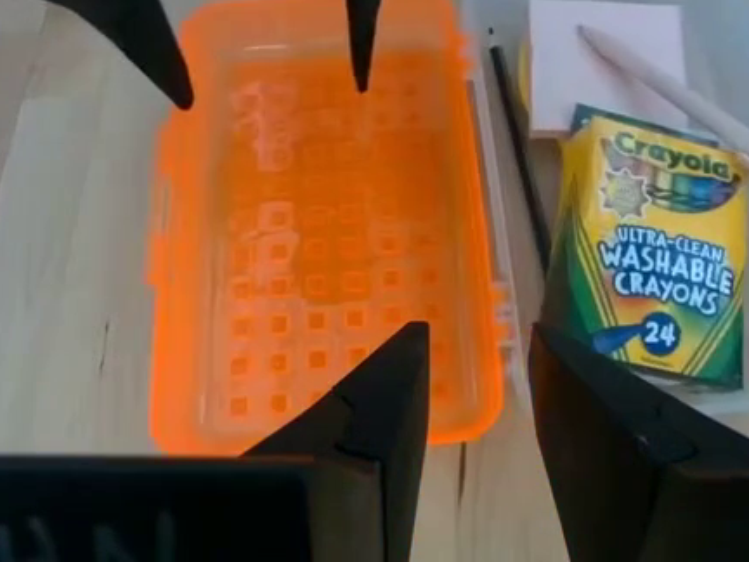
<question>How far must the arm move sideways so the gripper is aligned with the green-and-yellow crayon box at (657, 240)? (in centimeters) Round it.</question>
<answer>8 right</answer>
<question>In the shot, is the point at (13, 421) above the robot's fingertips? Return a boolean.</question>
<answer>false</answer>
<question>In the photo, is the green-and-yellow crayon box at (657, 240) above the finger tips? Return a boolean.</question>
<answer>true</answer>
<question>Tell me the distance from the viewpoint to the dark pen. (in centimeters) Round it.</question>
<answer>27</answer>
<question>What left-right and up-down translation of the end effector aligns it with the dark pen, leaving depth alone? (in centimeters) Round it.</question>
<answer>3 right; 1 up</answer>
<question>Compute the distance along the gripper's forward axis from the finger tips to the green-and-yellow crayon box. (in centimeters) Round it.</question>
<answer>11</answer>
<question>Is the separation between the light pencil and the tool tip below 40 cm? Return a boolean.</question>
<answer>true</answer>
